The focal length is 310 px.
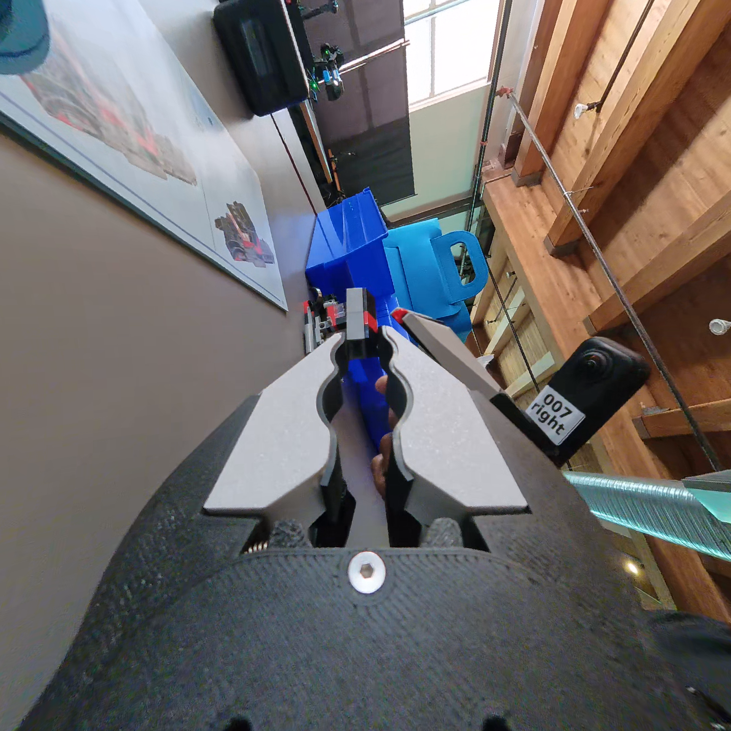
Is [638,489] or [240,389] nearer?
[240,389]

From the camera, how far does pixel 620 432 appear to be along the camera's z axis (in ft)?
10.889

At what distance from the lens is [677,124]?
238.4cm

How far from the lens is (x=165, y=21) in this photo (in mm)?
174

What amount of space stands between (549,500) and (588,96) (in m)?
4.731

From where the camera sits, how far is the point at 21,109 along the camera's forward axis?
7.9cm

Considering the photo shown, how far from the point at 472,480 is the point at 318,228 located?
49.4 cm

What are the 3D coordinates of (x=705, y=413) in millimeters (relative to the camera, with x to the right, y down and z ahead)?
(2731, 384, 2465)

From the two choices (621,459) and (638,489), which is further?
(621,459)

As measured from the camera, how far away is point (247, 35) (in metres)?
0.264

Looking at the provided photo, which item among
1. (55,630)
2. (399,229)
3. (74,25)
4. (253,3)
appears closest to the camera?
(55,630)

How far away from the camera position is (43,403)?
0.070 metres

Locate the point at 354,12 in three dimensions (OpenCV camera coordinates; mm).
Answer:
(-98, -3171, 2757)

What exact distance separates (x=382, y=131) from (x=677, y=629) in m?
4.669

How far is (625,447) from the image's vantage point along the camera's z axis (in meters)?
3.270

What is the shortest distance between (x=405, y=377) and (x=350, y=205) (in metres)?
0.486

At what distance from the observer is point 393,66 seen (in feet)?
10.511

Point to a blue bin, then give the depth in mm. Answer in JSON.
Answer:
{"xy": [352, 249], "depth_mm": 335}
